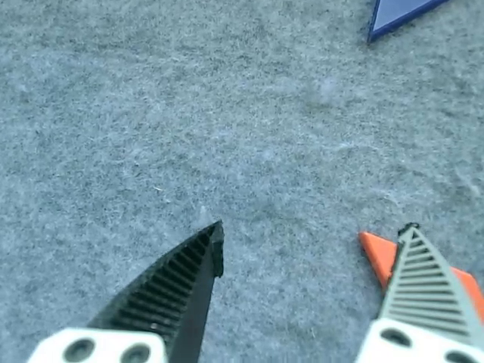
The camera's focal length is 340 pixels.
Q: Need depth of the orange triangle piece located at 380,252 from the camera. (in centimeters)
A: Its depth is about 15.0cm.
